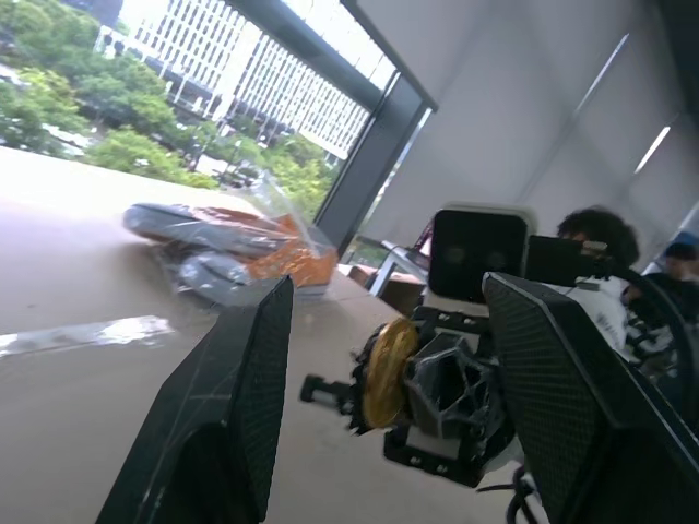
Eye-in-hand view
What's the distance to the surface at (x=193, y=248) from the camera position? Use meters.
0.473 m
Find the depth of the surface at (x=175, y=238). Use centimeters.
46.9 cm
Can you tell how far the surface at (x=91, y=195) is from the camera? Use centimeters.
54.9 cm
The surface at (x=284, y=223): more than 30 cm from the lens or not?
yep
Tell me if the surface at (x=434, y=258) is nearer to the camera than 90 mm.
nope
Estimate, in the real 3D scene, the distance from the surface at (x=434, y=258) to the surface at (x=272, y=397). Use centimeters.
13.5 cm
